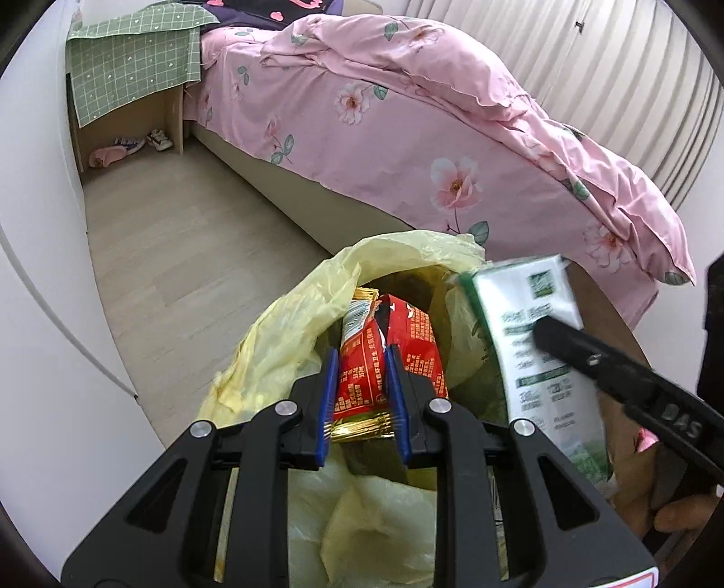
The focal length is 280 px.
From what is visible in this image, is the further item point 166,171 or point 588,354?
point 166,171

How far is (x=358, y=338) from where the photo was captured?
0.126 m

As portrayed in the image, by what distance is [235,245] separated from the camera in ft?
2.733

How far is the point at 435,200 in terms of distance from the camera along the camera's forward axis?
21.11 inches

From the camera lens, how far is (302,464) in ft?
0.212

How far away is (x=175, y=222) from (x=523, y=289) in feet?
3.426

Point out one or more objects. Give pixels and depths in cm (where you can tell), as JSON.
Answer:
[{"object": "red snack wrapper", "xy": [362, 362], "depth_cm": 11.7}, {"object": "carton", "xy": [541, 384], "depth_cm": 10.0}, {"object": "pink floral duvet", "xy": [452, 135], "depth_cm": 44.5}, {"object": "green checked cloth", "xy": [131, 68]}, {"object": "yellow trash bag", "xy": [289, 334], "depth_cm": 12.6}]

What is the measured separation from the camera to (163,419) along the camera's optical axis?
0.481m

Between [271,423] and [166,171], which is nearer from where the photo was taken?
[271,423]

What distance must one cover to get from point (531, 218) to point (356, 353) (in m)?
0.459

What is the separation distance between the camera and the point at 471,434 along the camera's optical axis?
0.211 feet

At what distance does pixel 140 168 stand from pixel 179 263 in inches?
29.57

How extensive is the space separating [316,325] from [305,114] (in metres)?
0.710

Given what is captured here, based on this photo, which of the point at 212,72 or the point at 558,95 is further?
the point at 558,95

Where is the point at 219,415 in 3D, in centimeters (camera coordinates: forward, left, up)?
(10.5, 6.3, -5.8)

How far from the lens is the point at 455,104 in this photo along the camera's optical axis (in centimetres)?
39.7

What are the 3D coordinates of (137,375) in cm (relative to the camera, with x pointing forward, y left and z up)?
(51.0, 55.7, -21.9)

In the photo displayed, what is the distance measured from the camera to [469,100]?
1.152 ft
